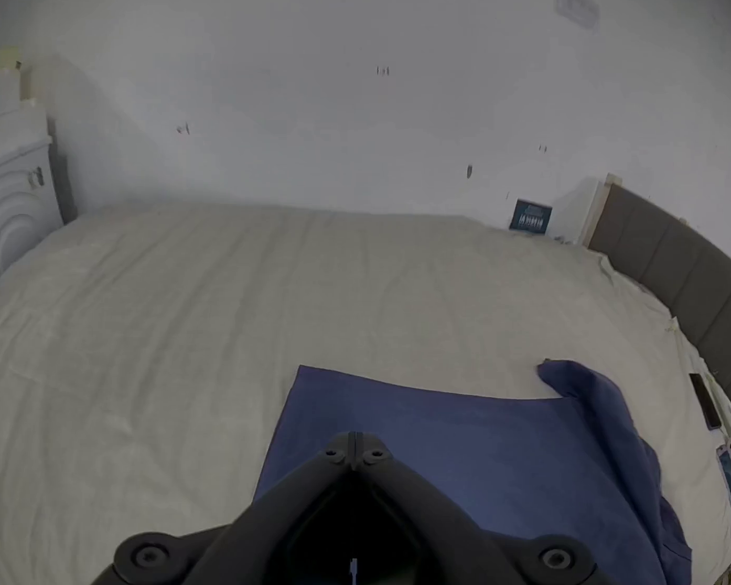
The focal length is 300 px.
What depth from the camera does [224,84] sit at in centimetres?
72.3

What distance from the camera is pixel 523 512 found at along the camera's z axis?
0.235 meters

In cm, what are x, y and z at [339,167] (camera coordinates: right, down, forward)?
(-8.2, -40.9, 91.2)

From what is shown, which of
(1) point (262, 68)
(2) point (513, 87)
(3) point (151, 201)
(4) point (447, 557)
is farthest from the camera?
(3) point (151, 201)

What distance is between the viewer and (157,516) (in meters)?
0.184

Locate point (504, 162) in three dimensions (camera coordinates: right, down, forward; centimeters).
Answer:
(49.1, -46.3, 92.0)

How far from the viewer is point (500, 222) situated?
3.435ft

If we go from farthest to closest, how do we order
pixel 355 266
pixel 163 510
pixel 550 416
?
pixel 355 266
pixel 550 416
pixel 163 510

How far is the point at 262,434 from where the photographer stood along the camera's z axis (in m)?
0.287

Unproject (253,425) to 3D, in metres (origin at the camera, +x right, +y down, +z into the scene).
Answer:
(-0.124, 0.147, 0.294)

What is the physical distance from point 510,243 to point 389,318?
24.21 inches

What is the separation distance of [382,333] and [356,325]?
0.140ft

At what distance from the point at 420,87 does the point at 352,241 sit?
55.8 cm

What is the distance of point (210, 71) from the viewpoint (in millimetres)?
690

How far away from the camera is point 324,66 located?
72.9 centimetres

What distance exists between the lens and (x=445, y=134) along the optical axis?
86.6 centimetres

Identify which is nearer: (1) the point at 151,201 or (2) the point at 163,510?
(2) the point at 163,510

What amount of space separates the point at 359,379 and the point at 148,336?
32.4cm

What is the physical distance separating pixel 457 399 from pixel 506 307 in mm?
276

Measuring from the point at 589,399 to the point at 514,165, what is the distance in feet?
2.862

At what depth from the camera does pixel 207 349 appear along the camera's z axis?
37.0 cm

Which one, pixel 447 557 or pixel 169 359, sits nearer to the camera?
pixel 447 557

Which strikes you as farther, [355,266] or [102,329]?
[355,266]
